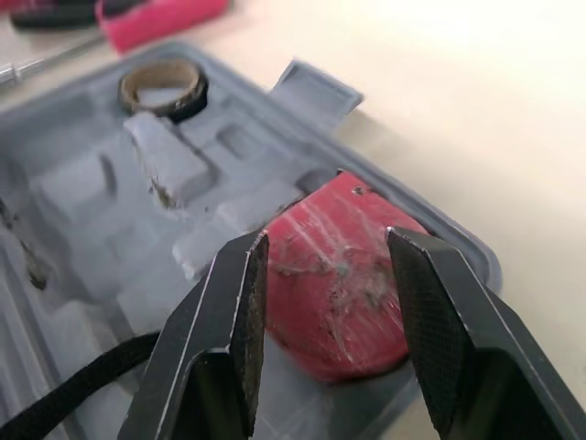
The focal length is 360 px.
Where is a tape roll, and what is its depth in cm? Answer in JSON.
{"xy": [163, 85], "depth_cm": 19.1}
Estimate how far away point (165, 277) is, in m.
0.126
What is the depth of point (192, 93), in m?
0.176
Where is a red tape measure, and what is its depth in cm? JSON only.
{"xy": [333, 276], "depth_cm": 10.6}
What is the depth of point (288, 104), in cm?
16.1
